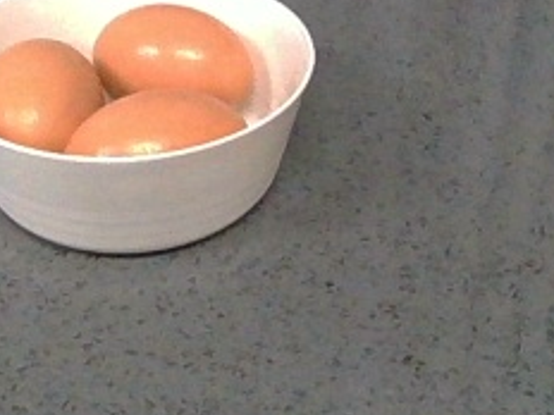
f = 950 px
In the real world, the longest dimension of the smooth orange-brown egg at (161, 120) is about 4.8cm.
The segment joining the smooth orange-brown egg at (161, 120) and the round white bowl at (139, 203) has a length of 2.5cm.
